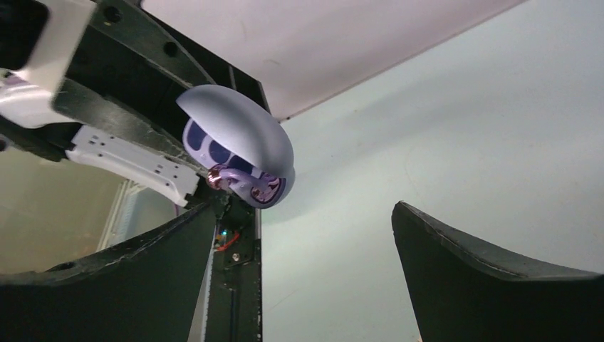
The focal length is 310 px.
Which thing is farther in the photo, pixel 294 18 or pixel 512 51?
pixel 294 18

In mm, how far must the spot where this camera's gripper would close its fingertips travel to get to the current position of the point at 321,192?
445

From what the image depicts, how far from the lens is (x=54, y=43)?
0.538 ft

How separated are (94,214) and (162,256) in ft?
4.38

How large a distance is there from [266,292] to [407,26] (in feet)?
2.08

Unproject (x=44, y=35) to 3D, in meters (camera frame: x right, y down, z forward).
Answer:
(-0.141, -0.074, 0.164)

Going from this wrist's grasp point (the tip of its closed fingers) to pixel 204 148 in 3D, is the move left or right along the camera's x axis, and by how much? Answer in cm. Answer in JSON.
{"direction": "left", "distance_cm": 4.7}

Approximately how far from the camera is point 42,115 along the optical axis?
390mm

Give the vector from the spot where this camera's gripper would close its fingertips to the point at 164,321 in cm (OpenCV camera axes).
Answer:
(-4.4, 3.0, -5.4)

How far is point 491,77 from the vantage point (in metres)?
0.54

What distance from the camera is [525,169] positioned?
431 mm

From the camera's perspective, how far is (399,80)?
2.131ft

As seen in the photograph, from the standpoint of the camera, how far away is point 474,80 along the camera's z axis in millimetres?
556

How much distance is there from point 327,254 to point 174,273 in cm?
43.6

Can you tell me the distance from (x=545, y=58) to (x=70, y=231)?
147.0 centimetres

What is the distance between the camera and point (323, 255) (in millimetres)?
520

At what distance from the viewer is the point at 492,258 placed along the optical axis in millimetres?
80

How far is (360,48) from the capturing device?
71.7cm

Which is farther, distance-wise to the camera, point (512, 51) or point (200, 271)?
point (512, 51)

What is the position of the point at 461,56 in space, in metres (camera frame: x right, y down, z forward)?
(0.310, -0.229, 0.601)

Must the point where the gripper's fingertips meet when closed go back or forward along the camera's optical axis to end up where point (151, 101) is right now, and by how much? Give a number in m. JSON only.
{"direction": "forward", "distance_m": 0.023}

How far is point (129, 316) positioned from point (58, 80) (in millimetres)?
154

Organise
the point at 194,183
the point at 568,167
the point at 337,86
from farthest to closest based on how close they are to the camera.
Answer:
the point at 337,86 > the point at 194,183 > the point at 568,167

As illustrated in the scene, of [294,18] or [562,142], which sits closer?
[562,142]

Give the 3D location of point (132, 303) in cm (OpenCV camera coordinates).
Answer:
(-4.4, 3.4, 7.8)

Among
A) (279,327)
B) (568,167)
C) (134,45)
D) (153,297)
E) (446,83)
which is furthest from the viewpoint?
(446,83)

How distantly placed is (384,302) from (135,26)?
427 mm
